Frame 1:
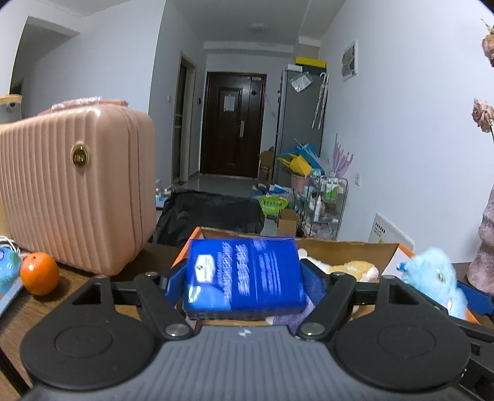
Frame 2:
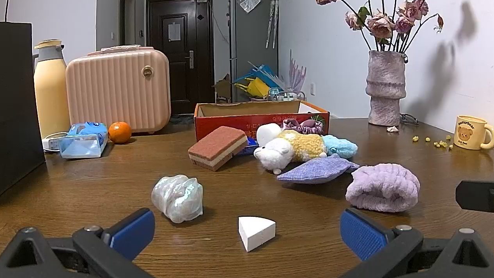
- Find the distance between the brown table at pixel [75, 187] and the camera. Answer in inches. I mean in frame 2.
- ~18 inches
